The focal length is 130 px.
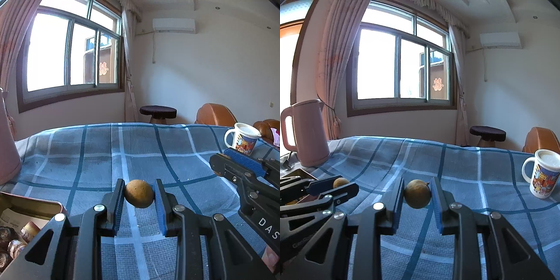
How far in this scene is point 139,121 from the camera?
8.464 ft

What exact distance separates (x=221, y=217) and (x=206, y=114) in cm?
160.6

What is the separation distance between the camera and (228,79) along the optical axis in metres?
1.81

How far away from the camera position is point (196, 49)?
6.000 ft

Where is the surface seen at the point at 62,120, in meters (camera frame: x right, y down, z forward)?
(-0.773, -0.210, 1.145)

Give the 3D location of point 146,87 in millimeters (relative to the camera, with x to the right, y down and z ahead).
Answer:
(138, -1013, 2440)

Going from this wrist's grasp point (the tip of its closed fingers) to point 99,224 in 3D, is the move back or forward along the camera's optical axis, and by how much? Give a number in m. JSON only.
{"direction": "back", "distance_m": 0.065}

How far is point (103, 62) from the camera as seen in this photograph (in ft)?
5.76

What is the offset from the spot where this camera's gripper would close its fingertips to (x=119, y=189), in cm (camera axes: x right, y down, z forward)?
(-1.3, -0.4, -3.1)

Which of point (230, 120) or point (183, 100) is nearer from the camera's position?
point (230, 120)

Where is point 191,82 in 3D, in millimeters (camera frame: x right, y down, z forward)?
(922, -1059, 2108)

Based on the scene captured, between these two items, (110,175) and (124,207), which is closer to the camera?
(124,207)

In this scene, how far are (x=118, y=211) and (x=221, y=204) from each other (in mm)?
201

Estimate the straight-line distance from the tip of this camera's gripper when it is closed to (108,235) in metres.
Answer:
0.07

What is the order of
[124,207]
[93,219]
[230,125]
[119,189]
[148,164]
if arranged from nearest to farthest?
[93,219] → [119,189] → [124,207] → [148,164] → [230,125]

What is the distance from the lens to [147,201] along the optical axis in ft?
0.32

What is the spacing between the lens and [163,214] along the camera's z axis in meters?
0.07

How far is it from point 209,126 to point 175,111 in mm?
1679

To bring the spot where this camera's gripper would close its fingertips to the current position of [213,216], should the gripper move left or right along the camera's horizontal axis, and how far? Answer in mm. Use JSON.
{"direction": "right", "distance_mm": 48}

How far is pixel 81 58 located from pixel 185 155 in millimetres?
1671

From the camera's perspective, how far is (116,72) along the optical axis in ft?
6.80

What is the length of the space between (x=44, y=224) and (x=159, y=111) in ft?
6.58

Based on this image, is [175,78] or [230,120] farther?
[175,78]

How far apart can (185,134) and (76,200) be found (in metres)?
0.34

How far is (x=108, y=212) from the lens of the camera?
7.1 cm

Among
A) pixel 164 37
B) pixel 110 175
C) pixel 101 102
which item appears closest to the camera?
pixel 110 175

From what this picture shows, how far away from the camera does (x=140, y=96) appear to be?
8.350 ft
